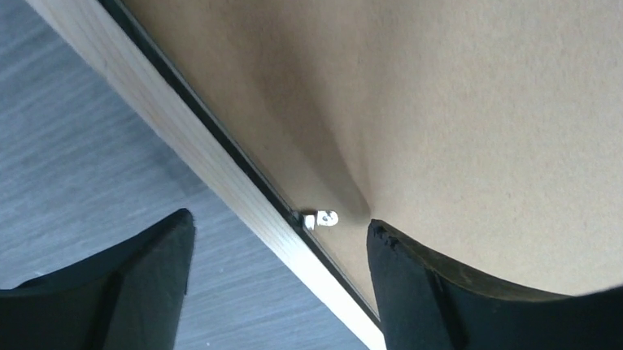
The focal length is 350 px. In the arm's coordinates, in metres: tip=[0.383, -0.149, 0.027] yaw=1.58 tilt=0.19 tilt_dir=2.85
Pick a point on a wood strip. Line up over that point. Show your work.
Wood strip: at (64, 4)
Spot straight below the gripper: (280, 220)
Gap right in the picture ≈ -0.055 m
Gap up in the picture ≈ 0.088 m
Picture right, in the arm's axes = (cos(yaw), sin(yaw)) = (cos(1.58), sin(1.58)) = (-0.009, 1.000)
Picture up, in the arm's axes = (-sin(yaw), cos(yaw)) = (-1.000, -0.009)
Move = gap right × picture right + gap up × picture up = -0.055 × (-0.009, 1.000) + 0.088 × (-1.000, -0.009) = (-0.088, -0.056) m
Target = tip + move = (0.383, -0.149) + (-0.088, -0.056) = (0.295, -0.205) m
Distance to move = √((-0.088)² + (-0.056)²) = 0.104 m
Lined up before the move (within 0.02 m)? 0.104 ≥ 0.02, so no
